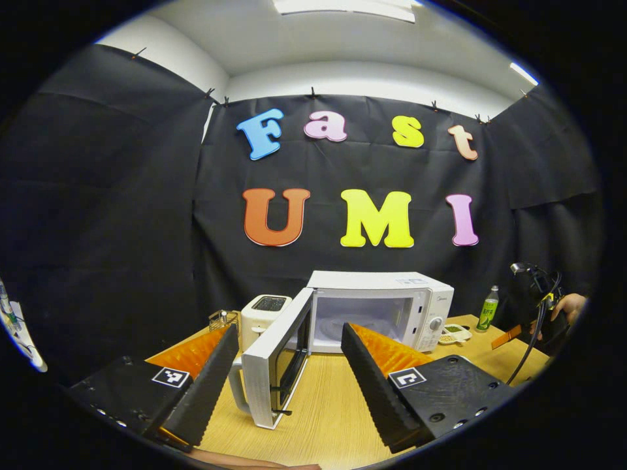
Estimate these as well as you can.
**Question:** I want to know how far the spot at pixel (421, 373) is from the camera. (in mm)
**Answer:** 64 millimeters

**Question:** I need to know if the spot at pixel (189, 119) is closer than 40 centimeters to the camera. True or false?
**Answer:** False

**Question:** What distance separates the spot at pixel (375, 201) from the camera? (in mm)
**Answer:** 922 millimeters

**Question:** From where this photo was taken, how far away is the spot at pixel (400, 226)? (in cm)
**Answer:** 89.4 centimeters

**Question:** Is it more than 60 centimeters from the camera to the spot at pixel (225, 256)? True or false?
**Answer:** True

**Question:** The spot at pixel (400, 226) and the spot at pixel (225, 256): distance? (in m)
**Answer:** 0.801 meters

